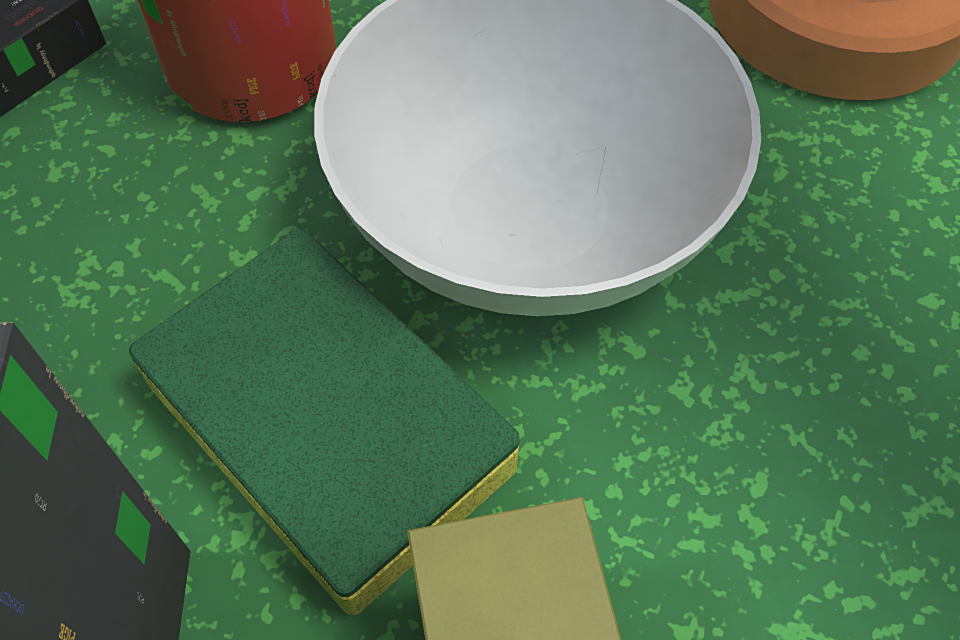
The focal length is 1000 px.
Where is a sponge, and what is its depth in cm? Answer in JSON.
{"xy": [327, 414], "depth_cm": 31.9}
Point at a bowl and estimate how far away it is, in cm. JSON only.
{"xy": [537, 145], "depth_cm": 40.8}
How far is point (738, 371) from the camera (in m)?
0.359
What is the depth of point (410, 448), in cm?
31.3
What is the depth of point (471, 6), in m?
0.392
